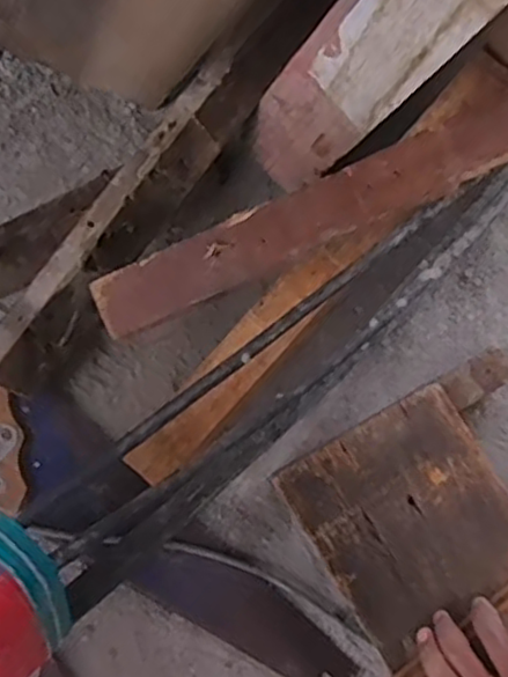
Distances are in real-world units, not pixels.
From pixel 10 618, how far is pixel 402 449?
0.357 meters

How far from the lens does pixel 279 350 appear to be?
69.3 cm

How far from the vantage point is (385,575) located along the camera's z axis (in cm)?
64.7

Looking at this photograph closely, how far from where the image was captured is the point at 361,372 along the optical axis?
76.0cm

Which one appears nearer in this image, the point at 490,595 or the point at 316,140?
the point at 490,595

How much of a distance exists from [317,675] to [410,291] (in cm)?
37.4

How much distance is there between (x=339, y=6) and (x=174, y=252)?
245 millimetres

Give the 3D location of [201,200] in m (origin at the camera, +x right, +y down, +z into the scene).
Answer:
(-0.054, -0.146, 0.804)

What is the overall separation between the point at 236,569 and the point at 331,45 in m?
0.485

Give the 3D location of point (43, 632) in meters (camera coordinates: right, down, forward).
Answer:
(-0.146, 0.205, 0.511)

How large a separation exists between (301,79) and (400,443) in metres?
0.341

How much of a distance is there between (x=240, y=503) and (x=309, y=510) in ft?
0.315

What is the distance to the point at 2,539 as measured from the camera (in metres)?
0.482

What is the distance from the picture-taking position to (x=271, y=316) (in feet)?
2.270

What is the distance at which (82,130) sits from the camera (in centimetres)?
83.0

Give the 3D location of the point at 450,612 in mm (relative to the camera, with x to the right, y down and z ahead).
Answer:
(175, 243, 637)

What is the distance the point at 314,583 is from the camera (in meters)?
0.708

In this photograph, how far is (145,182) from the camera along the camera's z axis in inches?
27.30

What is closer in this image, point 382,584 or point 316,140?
point 382,584

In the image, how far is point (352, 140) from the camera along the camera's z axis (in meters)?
0.689
